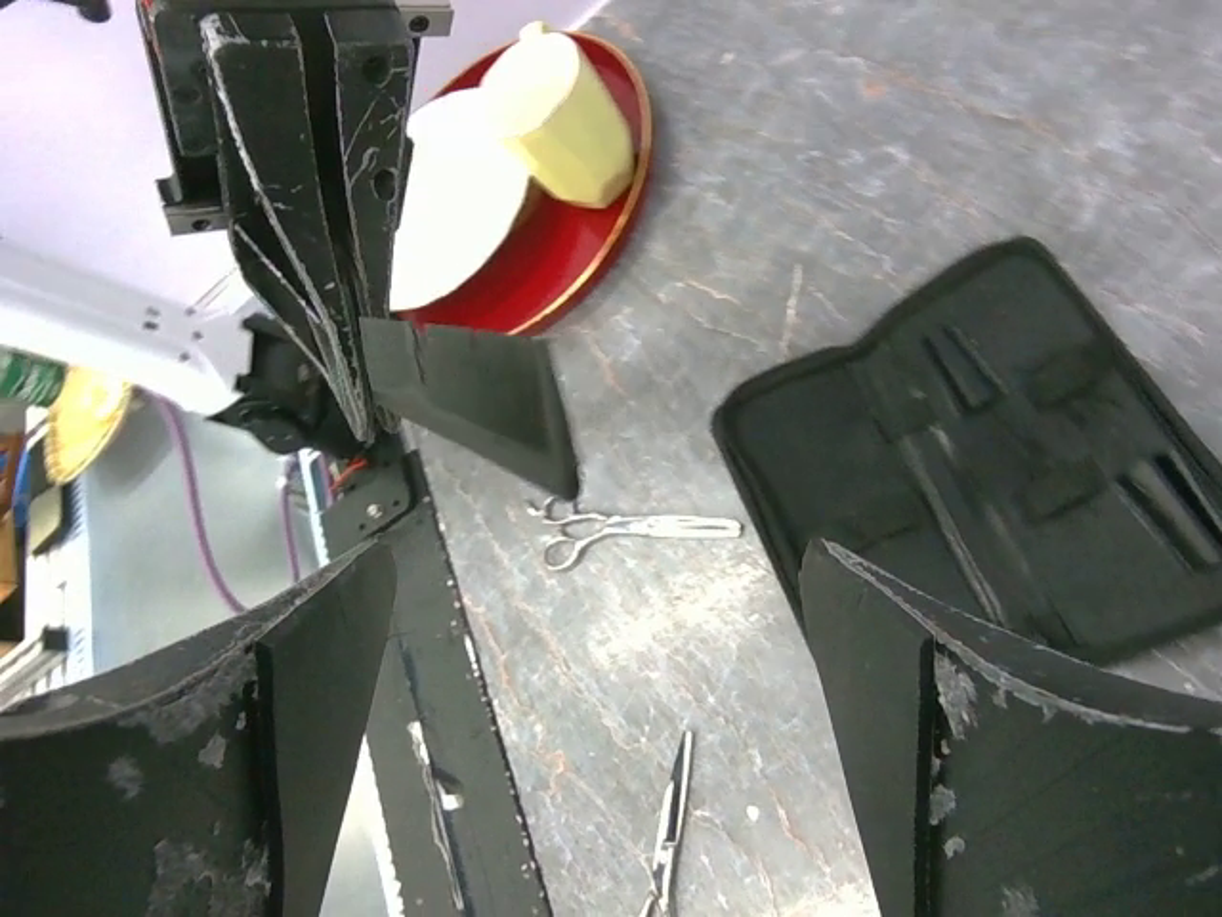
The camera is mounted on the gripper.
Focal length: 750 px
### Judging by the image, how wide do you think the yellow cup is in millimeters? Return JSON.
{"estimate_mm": 77}

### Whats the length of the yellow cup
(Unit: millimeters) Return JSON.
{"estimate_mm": 127}

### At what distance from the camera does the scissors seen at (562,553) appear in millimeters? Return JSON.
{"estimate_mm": 534}

